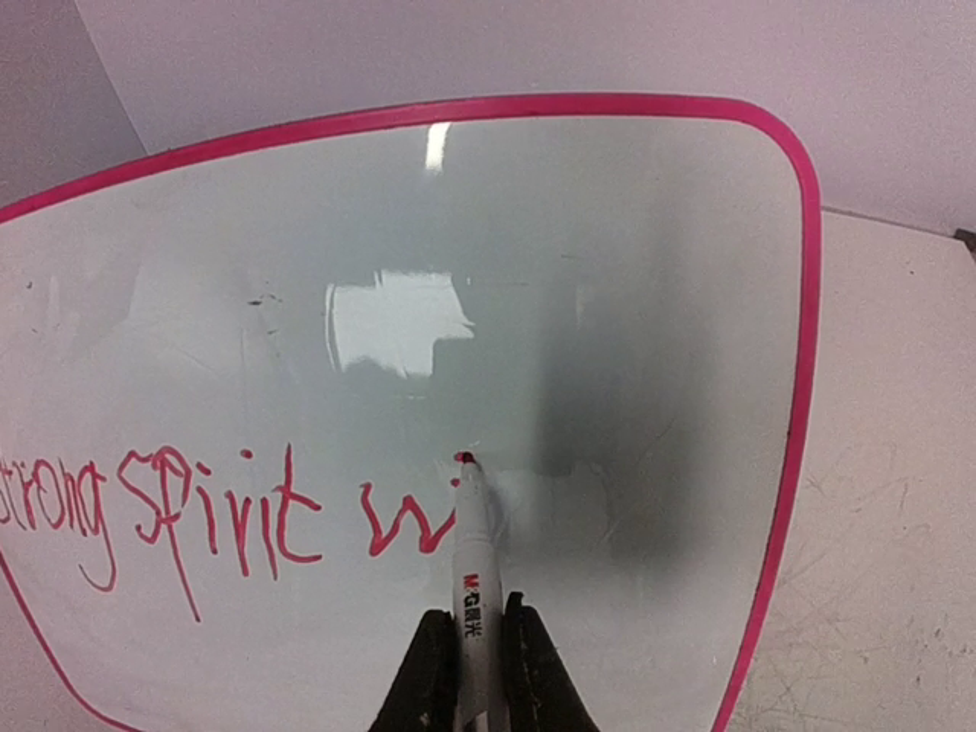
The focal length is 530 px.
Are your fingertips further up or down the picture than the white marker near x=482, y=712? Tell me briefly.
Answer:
In the picture, the fingertips appear further up.
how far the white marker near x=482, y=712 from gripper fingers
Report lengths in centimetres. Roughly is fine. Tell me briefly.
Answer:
Estimated at 3 centimetres.
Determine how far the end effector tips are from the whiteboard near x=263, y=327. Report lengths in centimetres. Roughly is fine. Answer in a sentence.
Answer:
I'd put it at 10 centimetres.
